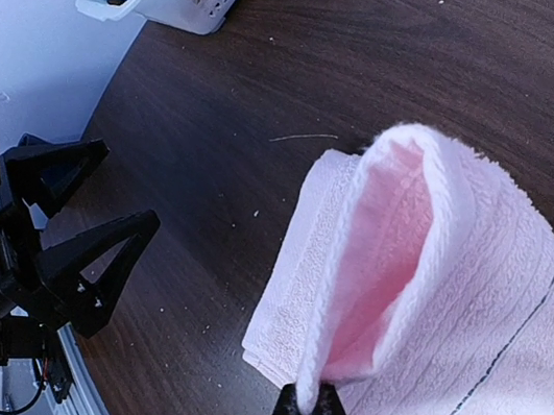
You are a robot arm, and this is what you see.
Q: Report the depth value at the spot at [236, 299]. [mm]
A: approximately 244 millimetres
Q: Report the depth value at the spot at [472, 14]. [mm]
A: approximately 184 millimetres
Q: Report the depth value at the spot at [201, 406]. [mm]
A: approximately 244 millimetres
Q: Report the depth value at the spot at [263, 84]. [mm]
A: approximately 273 millimetres
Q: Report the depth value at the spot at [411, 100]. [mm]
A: approximately 199 millimetres
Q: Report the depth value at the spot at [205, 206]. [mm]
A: approximately 281 millimetres
